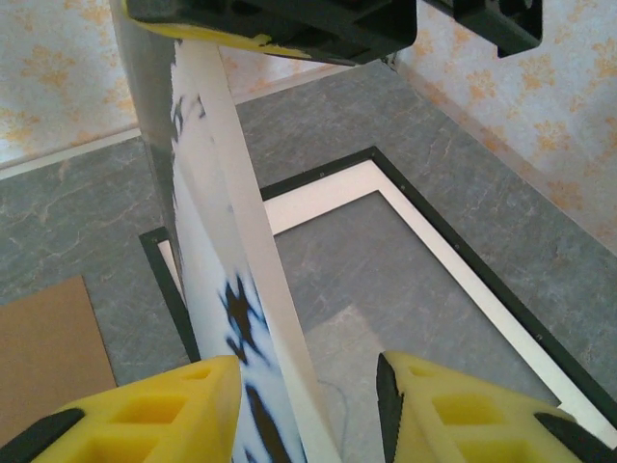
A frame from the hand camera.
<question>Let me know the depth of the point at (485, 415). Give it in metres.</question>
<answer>Approx. 0.067 metres.</answer>
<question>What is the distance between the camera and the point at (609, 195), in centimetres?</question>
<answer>Approx. 52.2 centimetres.</answer>
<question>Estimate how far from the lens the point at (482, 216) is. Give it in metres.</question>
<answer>Approx. 0.503 metres.</answer>
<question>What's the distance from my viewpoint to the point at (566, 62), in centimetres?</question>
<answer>Approx. 50.2 centimetres.</answer>
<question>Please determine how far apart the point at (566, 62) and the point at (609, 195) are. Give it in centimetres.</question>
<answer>Approx. 19.2 centimetres.</answer>
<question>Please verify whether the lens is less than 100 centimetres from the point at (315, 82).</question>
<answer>Yep.</answer>
